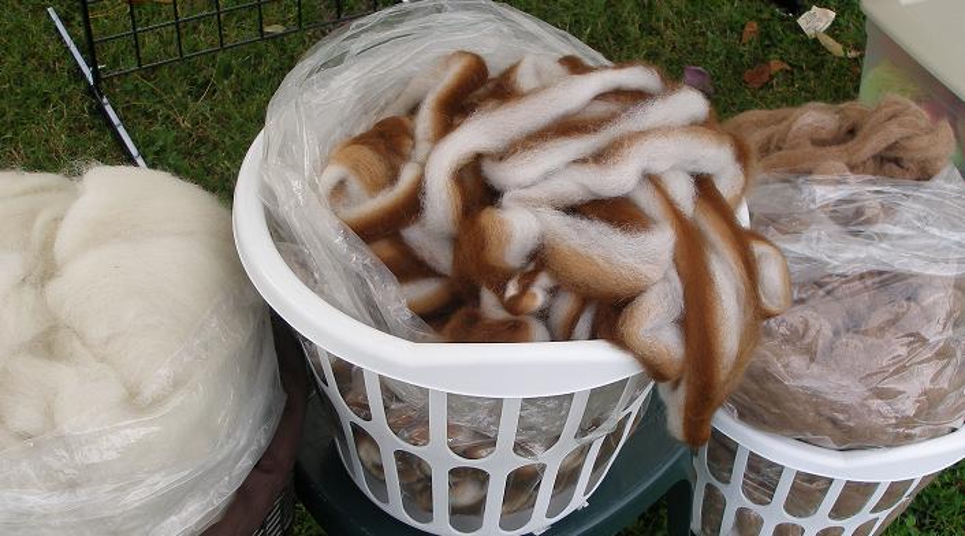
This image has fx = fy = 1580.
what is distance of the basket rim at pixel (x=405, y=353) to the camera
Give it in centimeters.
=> I'd estimate 126.5 cm.
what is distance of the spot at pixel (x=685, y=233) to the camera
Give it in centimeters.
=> I'd estimate 133.2 cm.
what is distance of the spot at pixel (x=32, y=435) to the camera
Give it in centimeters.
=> I'd estimate 126.1 cm.
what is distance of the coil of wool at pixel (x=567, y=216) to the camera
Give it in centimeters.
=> I'd estimate 133.9 cm.
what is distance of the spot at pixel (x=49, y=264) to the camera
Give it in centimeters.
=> I'd estimate 136.6 cm.
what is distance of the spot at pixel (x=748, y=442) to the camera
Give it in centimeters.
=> I'd estimate 163.8 cm.
